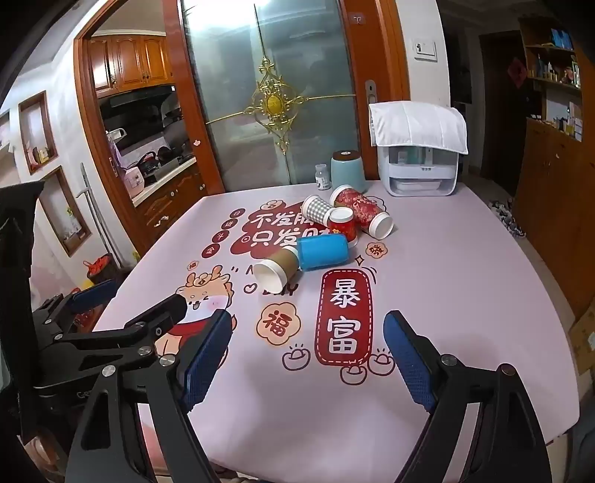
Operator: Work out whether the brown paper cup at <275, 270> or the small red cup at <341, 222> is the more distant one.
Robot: Probably the small red cup.
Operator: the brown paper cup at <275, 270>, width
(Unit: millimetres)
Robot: Maybe 62 mm.
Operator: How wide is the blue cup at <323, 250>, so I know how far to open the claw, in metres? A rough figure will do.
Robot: I'd put it at 0.07 m.
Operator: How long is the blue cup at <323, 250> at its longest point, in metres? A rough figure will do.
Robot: That's around 0.10 m.
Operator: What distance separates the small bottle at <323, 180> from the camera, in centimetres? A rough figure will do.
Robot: The camera is 78 cm from the small bottle at <323, 180>.
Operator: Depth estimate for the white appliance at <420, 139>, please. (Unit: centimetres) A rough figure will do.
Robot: 53 cm from the camera.
